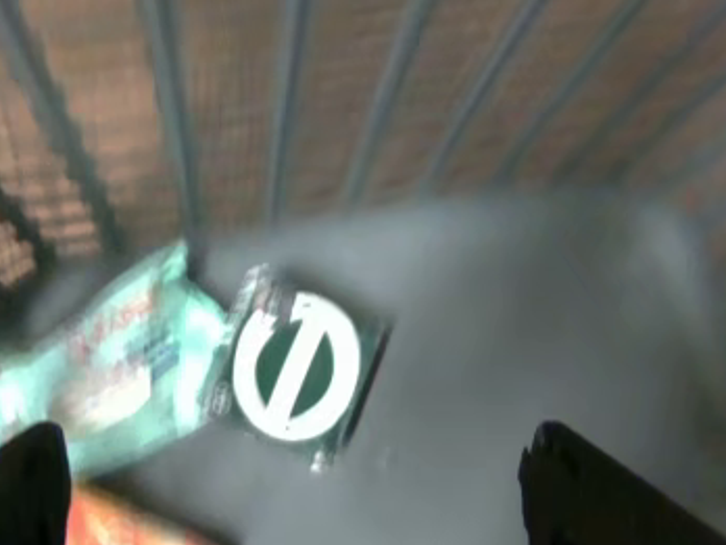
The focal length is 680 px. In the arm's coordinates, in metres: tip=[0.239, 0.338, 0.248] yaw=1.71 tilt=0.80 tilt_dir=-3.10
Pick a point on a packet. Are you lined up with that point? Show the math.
Packet: at (115, 376)
Going straight down, the gripper lands at: (234, 459)
Gap right in the image ≈ -0.051 m
Gap up in the image ≈ 0.031 m
Image right, in the arm's axes = (cos(yaw), sin(yaw)) = (cos(1.71), sin(1.71)) = (-0.139, 0.990)
Image up, in the arm's axes = (-sin(yaw), cos(yaw)) = (-0.990, -0.139)
Move = gap right × image right + gap up × image up = -0.051 × (-0.139, 0.990) + 0.031 × (-0.990, -0.139) = (-0.024, -0.055) m
Target = tip + move = (0.239, 0.338) + (-0.024, -0.055) = (0.215, 0.283) m
Distance to move = √((-0.024)² + (-0.055)²) = 0.060 m
Lined up (within 0.02 m)? 0.060 ≥ 0.02, so no
